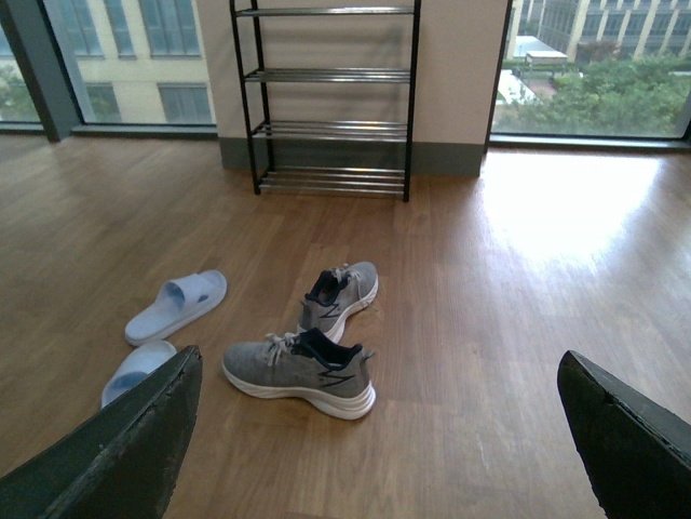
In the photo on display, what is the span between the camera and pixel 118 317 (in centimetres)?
89.0

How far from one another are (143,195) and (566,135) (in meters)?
1.712

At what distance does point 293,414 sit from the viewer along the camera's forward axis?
690 millimetres

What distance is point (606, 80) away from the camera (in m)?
1.752

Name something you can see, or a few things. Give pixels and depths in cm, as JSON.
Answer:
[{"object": "side-on shoe", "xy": [298, 373], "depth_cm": 65.0}]

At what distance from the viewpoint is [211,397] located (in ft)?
2.353

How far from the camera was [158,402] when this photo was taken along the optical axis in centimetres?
7.8

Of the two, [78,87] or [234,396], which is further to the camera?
[78,87]

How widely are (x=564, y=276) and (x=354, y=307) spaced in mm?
518

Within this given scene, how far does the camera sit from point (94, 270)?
103.5 centimetres

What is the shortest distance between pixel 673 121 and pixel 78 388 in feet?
7.414

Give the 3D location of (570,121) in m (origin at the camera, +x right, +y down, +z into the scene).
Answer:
(0.973, -0.619, 1.848)

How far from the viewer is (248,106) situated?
145.9 cm

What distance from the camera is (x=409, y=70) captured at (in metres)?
1.330

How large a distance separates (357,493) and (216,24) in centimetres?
138.9

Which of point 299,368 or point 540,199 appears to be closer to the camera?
point 299,368

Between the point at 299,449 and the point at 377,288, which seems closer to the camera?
the point at 299,449

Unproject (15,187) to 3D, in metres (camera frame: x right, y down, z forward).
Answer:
(-1.142, -0.266, 1.472)
